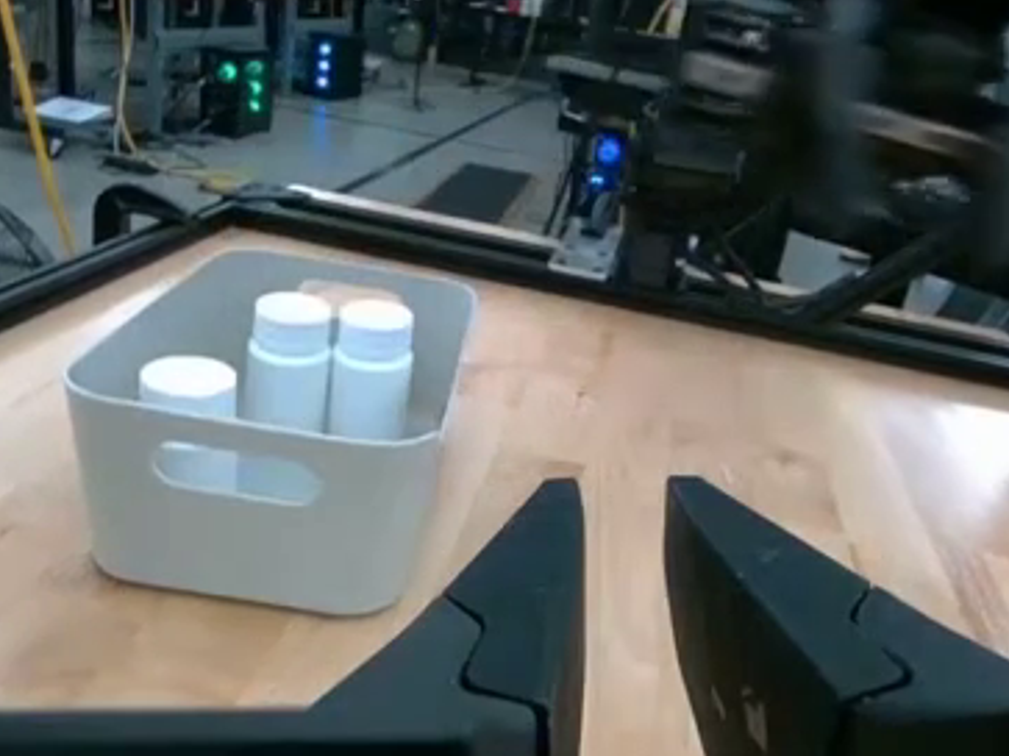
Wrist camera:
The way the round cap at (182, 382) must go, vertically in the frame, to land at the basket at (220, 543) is down.
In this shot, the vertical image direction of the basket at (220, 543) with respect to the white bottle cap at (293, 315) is down.
